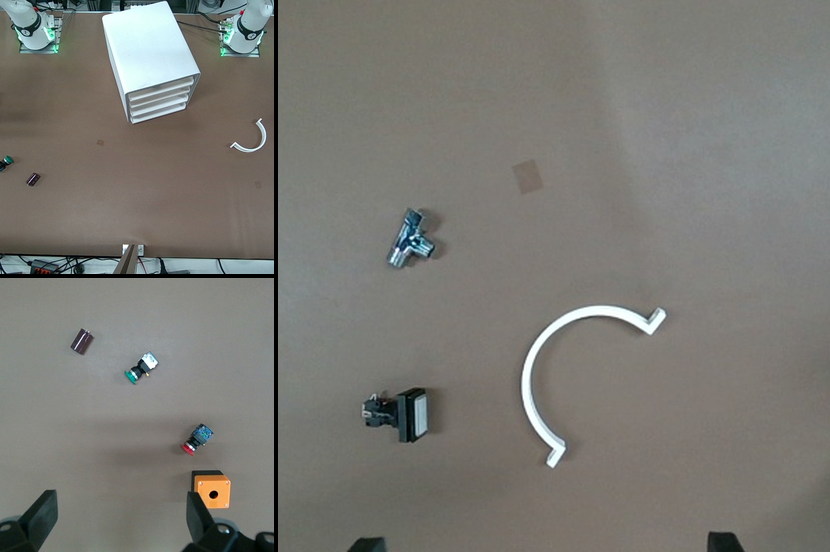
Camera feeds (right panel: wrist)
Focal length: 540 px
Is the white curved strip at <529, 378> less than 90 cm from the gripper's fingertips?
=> Yep
